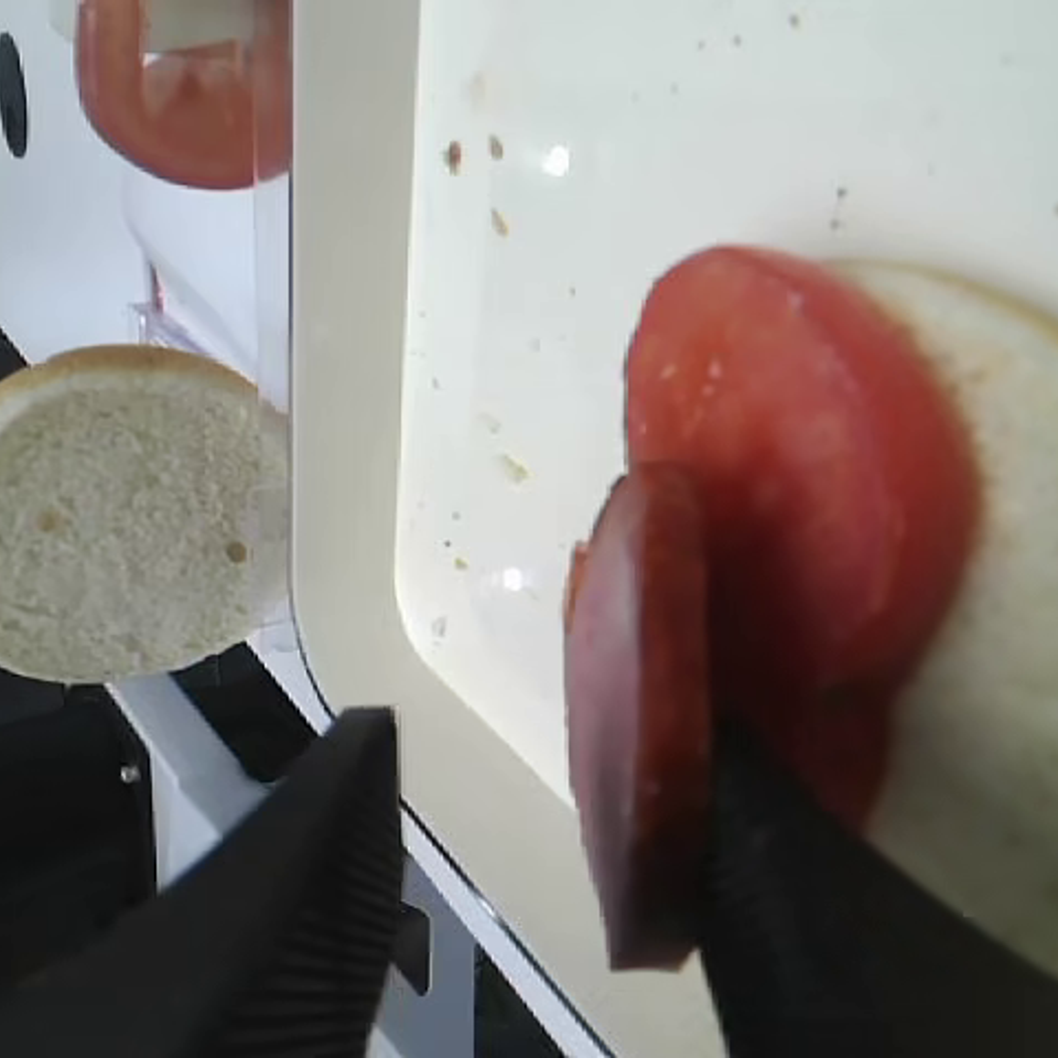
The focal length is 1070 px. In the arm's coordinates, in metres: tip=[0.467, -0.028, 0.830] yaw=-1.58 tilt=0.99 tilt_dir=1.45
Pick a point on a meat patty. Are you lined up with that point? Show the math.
Meat patty: at (640, 708)
Spot straight below the gripper: (752, 720)
Error right in the image: about 0.014 m, after correcting for the viewing angle (in raw pixels, the point is left of the landing spot)
Error up in the image: about 0.016 m
Image right, in the arm's axes = (cos(yaw), sin(yaw)) = (cos(-1.58), sin(-1.58)) = (-0.009, -1.000)
Image up, in the arm's axes = (-sin(yaw), cos(yaw)) = (1.000, -0.009)
Move = error right * image right + error up * image up = 0.014 * (-0.009, -1.000) + 0.016 * (1.000, -0.009) = (0.016, -0.014) m
New position = tip + move = (0.467, -0.028) + (0.016, -0.014) = (0.483, -0.042) m
Length of the move = sqrt(0.016^2 + (-0.014)^2) = 0.021 m
Lined up (within 0.02 m)? 0.021 >= 0.02, so no
